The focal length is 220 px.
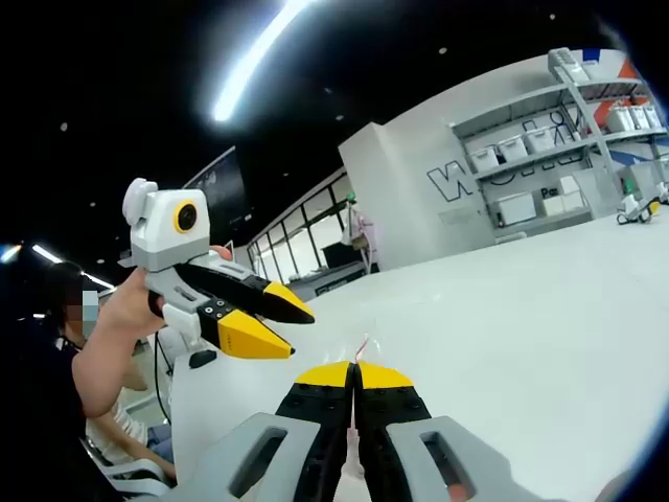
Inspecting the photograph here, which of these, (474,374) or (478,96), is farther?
(478,96)

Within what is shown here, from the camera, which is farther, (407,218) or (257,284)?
(407,218)

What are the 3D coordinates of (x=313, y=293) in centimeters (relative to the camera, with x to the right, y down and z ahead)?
(-40.2, 38.3, 250.7)

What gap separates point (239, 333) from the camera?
0.129 m

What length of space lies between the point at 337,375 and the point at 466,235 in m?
2.801

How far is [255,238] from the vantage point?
5768mm

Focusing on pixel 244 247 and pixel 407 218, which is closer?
pixel 407 218

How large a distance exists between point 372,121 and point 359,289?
271.1 cm

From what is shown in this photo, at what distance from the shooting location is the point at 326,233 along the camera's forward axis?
443.0cm

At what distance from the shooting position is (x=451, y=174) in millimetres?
2394

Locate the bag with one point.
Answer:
[363, 346]

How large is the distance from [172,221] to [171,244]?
0.020 metres

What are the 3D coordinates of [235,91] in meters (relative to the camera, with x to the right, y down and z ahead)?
(-0.957, -1.438, 1.280)

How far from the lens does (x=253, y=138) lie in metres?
2.422

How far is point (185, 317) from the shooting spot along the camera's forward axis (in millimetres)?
124

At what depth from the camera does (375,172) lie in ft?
9.066

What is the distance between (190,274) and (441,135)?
298.1 cm

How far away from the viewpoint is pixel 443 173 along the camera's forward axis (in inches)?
96.17
